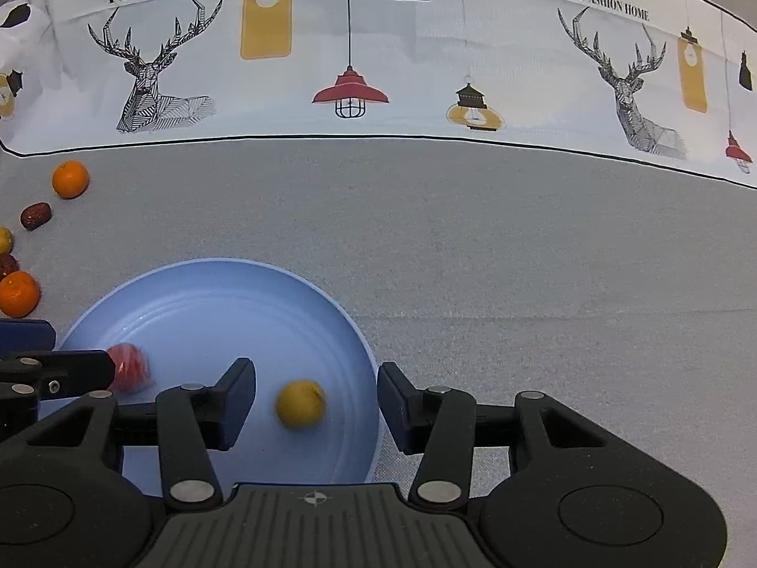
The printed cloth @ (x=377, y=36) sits forty-two centimetres from the camera.
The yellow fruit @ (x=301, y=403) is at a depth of twenty centimetres.
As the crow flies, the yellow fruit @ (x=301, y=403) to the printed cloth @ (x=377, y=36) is forty-one centimetres.
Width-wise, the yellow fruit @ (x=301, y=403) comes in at three centimetres.
